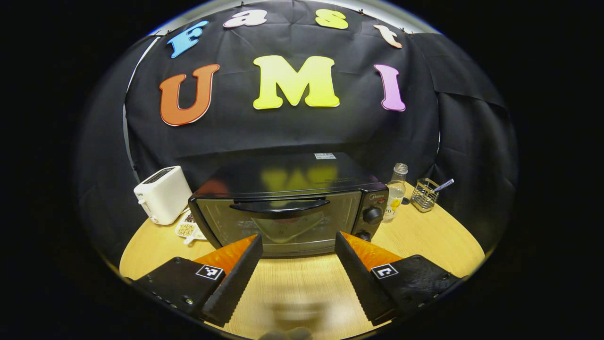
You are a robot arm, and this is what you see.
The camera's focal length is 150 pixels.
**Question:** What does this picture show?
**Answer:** A gripper with two orange-lined fingers faces a dark toaster oven on a wooden table, with a few other items around it and colorful letters on a black cloth behind.

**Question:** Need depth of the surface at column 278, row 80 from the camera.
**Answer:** About 455 mm

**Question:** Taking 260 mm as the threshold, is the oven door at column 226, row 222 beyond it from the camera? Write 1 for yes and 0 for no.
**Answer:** 0

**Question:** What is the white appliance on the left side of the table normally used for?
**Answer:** Toasting bread.

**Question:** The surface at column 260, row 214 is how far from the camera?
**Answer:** About 179 mm

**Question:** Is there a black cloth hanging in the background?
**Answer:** Yes, a black cloth hangs behind the table.

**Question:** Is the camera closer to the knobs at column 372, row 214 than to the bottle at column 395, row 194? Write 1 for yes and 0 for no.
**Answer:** 1

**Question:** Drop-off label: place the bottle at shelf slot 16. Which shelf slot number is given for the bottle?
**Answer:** The bottle should go in shelf slot 16.

